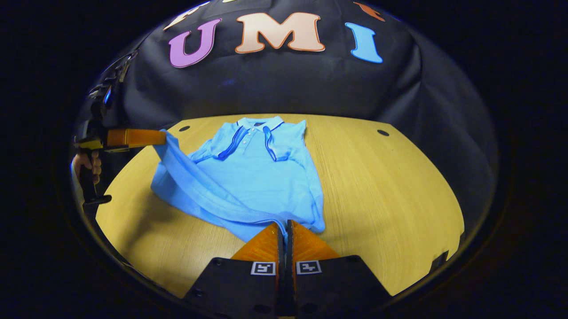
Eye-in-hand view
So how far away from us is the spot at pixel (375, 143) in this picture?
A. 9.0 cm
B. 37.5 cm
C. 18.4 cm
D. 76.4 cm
B
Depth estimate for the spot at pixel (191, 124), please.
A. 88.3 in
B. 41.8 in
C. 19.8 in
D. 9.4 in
C
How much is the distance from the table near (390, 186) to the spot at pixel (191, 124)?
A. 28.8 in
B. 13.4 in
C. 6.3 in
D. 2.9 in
A
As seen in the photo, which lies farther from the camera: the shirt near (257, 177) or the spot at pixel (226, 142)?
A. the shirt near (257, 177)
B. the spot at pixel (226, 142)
B
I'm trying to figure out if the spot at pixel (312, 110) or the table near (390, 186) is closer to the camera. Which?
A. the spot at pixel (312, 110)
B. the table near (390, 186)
B
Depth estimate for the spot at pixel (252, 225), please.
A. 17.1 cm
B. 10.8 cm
A
